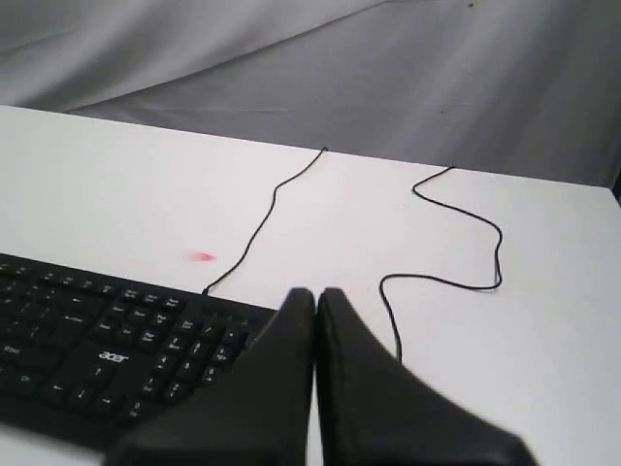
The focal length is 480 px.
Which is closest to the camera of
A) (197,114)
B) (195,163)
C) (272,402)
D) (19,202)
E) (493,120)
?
(272,402)

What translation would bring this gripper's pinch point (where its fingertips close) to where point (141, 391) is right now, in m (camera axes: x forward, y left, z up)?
(0.217, 0.119, -0.091)

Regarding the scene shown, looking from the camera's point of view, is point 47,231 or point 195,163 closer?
point 47,231

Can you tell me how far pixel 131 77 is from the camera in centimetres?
120.0

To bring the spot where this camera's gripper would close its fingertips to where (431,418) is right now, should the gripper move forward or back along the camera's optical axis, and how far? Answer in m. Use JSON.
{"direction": "back", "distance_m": 0.059}

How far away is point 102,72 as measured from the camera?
119.5 cm

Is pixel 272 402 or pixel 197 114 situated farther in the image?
pixel 197 114

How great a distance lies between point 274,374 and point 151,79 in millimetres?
1244

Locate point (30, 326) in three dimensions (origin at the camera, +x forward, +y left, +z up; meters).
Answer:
(0.379, 0.219, -0.088)

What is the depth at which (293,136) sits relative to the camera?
124.5 centimetres

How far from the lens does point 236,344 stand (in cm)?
37.5

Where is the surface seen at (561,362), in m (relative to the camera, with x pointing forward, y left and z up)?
(0.406, -0.211, -0.125)

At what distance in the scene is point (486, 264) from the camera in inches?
20.05

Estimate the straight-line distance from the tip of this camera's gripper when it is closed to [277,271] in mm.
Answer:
366

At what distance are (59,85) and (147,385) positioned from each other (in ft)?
3.65

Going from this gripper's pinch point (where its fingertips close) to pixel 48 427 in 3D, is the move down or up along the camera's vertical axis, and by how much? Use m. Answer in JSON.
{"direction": "down", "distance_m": 0.108}

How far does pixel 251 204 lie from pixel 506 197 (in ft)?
1.08

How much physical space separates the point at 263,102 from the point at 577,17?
28.45 inches

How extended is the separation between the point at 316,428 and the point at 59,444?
0.17m

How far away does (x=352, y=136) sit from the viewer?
48.17 inches

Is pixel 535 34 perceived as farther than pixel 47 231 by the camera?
Yes

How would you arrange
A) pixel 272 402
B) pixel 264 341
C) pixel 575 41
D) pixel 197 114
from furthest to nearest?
pixel 197 114
pixel 575 41
pixel 264 341
pixel 272 402

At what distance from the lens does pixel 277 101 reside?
120.1 centimetres

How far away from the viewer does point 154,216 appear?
55.4 centimetres

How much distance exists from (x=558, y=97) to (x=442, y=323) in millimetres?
893

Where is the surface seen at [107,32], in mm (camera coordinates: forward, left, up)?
(1134, 476, 426)

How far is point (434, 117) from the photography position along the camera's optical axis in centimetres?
117.1
